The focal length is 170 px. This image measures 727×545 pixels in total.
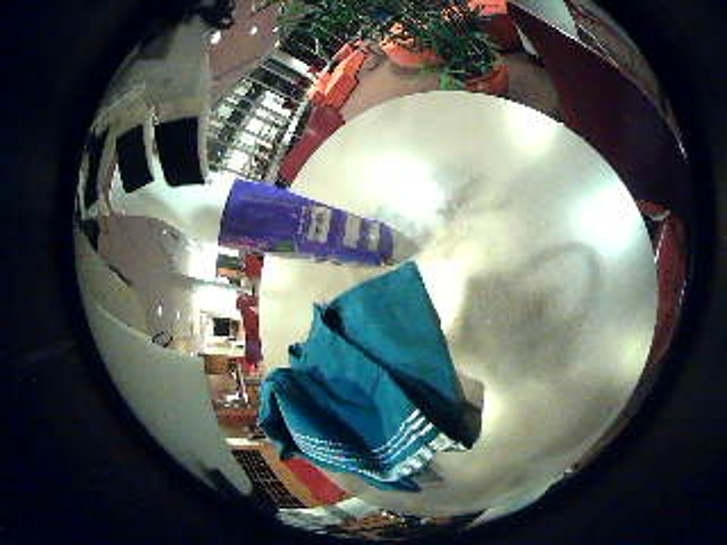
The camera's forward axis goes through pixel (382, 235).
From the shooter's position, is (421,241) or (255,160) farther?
(255,160)

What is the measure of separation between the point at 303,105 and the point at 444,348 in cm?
550.9

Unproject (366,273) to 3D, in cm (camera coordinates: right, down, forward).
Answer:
(-2.3, 5.2, 19.3)

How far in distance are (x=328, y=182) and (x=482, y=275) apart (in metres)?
0.314

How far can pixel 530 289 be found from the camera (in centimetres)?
8.7

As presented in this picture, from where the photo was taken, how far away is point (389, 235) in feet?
0.560

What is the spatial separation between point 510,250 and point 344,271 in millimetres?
192

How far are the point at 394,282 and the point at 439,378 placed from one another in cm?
9.3

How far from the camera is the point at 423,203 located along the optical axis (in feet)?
0.534

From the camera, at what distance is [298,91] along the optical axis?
3.560 metres

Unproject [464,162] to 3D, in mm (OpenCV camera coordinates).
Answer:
(71, -61, 142)

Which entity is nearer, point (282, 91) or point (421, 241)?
point (421, 241)

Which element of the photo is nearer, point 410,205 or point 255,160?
point 410,205

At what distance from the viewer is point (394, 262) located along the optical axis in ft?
0.558

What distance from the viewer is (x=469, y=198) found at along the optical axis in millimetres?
133

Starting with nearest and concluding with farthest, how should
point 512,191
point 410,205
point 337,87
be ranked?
point 512,191 → point 410,205 → point 337,87

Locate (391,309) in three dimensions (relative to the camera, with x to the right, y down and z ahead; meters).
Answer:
(0.004, 0.076, 0.149)

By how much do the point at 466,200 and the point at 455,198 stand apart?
0.035 feet

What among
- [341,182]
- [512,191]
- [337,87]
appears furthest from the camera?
[337,87]

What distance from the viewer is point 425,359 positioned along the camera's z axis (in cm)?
11.7

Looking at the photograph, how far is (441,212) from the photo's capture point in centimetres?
14.8

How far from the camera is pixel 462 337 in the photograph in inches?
4.27

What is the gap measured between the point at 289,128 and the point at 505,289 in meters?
5.342
